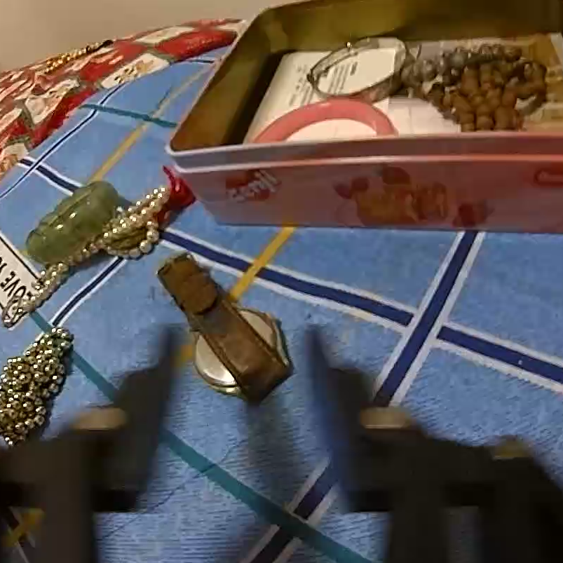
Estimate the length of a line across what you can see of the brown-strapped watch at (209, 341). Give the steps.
Real size ≈ 2.9 cm
Edge pixels: (193, 364), (238, 303)
Size in pixels = sqrt((238 - 193)^2 + (364 - 303)^2) = 76 px
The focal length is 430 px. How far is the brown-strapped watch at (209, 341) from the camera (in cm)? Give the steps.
Depth = focal length * real size / size in pixels = 430 * 2.9 / 76 = 16.4 cm
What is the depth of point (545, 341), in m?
0.11
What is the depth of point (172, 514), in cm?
12.1
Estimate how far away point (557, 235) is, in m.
0.13
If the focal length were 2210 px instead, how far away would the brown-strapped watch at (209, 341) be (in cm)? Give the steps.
Depth = focal length * real size / size in pixels = 2210 * 2.9 / 76 = 84.3 cm
